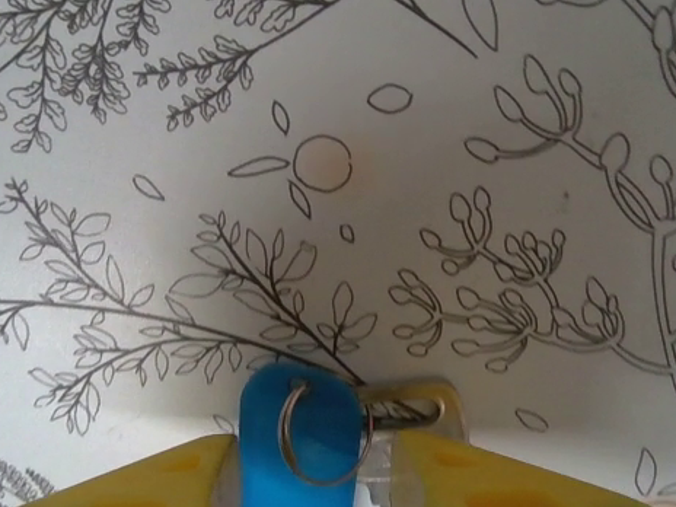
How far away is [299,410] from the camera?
9.5 centimetres

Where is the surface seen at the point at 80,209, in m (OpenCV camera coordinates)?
(-0.042, -0.007, 0.090)

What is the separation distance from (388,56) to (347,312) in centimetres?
4.1

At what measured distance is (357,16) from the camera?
8.0 cm

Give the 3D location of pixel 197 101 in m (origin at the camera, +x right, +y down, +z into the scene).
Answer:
(-0.021, -0.023, 0.084)

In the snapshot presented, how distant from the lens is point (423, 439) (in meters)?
0.086

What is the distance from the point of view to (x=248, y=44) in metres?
0.081

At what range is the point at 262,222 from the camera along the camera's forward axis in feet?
0.296

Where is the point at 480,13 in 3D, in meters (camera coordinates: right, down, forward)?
(0.020, -0.034, 0.080)

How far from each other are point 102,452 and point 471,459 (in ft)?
0.226

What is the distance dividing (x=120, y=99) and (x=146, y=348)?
0.043 m

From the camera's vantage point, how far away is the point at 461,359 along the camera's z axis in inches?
3.89

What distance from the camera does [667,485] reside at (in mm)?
108

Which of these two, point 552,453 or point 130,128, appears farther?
point 552,453

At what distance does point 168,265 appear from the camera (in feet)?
0.305

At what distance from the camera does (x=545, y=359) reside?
0.099 metres

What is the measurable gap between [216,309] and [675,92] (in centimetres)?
7.8

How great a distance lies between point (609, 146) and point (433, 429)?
2.18 inches

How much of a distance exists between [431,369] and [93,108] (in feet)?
0.228
